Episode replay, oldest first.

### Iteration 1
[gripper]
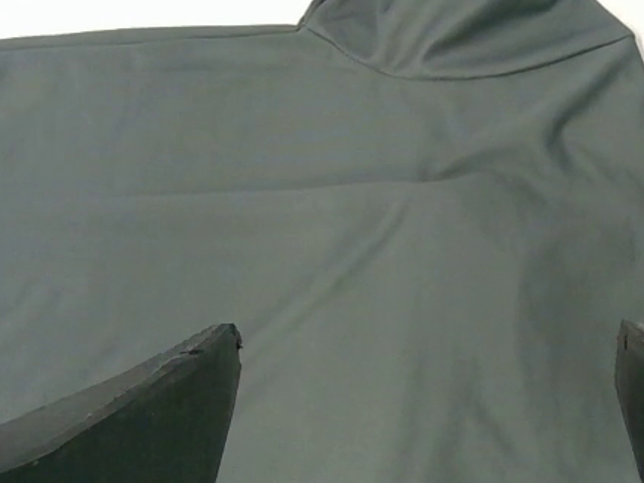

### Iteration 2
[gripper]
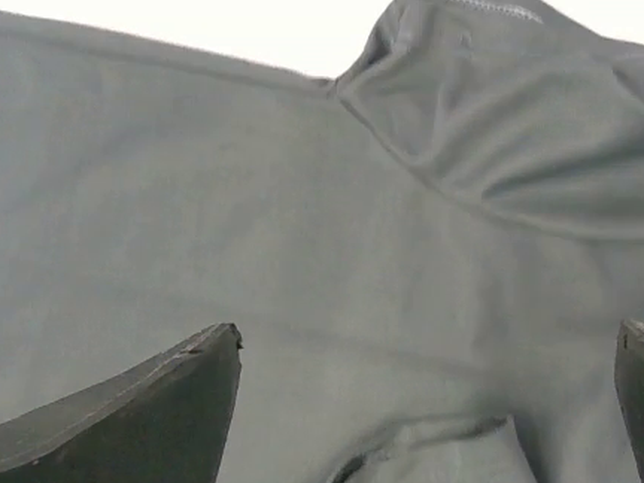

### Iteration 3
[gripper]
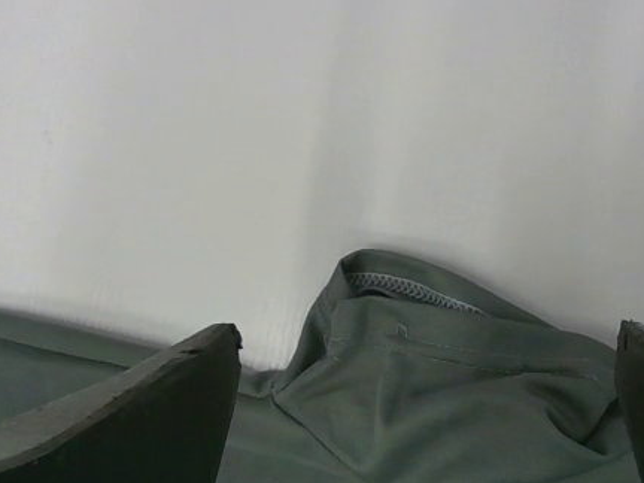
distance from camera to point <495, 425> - 24.3 centimetres
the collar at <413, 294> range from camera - 26.3 centimetres
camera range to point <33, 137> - 34.0 centimetres
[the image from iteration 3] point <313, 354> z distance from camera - 27.3 centimetres
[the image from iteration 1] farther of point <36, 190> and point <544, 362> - Point <36, 190>
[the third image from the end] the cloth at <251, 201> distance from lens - 37.1 centimetres
